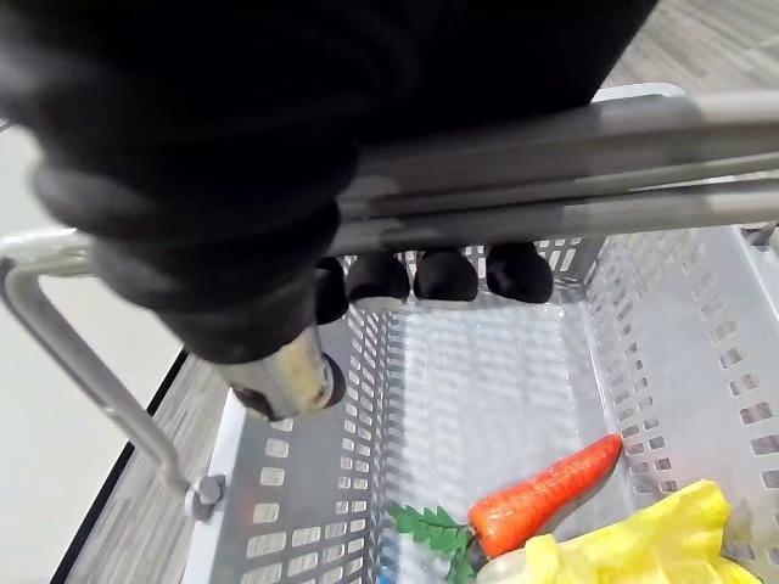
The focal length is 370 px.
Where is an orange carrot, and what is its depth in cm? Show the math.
Location: (515, 511)
Endpoints: (479, 534), (611, 467)
Apparent span = √((611 - 479)² + (534 - 467)²) = 148 px
True span ≈ 11.9 cm
Distance = focal length × true span / apparent span = 370 × 11.9 / 148 = 29.8 cm
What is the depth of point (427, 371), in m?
0.37
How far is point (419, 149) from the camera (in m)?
0.07
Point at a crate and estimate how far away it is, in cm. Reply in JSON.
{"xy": [653, 343], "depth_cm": 26.0}
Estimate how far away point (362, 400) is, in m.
0.31
